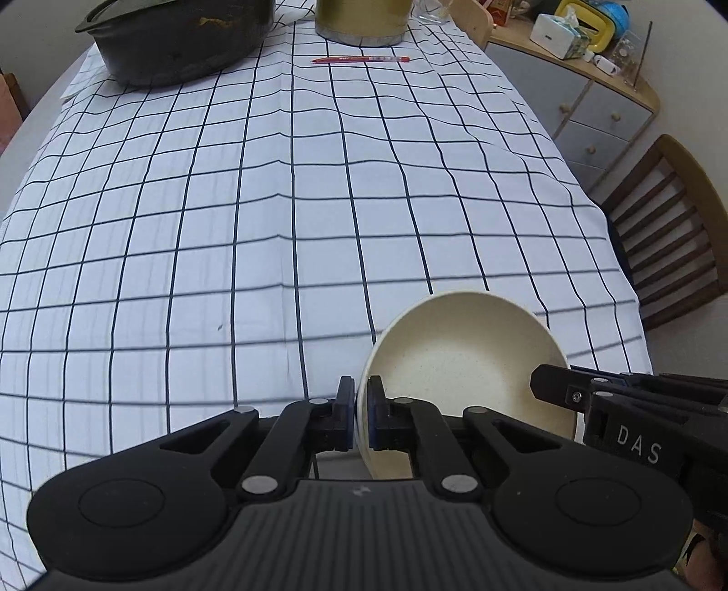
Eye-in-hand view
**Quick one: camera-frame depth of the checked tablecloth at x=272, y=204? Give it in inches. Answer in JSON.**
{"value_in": 9.8}

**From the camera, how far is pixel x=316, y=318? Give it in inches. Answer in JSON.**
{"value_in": 8.7}

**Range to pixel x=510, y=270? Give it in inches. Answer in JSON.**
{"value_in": 10.0}

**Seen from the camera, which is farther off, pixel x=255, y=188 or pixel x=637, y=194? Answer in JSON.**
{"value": "pixel x=637, y=194"}

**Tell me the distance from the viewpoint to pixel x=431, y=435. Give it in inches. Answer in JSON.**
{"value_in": 3.1}

